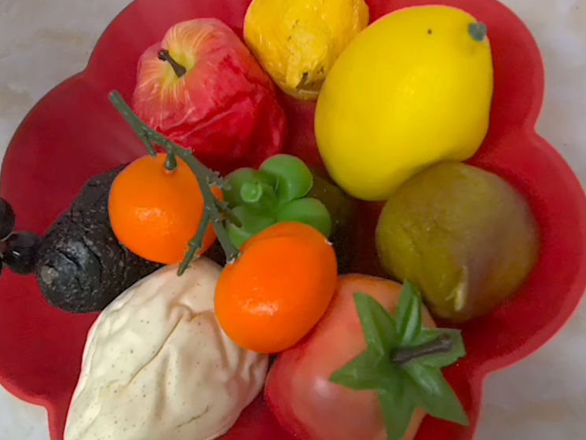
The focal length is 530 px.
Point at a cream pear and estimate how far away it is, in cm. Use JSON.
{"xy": [157, 384], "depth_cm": 18.4}
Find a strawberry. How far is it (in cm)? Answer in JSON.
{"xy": [346, 384], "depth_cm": 15.9}
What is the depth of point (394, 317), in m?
0.173
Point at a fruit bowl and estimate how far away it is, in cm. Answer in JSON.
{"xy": [562, 253], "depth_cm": 18.1}
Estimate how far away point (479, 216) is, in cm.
17.4
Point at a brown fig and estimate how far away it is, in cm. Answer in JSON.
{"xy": [455, 237], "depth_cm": 16.9}
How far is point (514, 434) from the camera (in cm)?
20.6
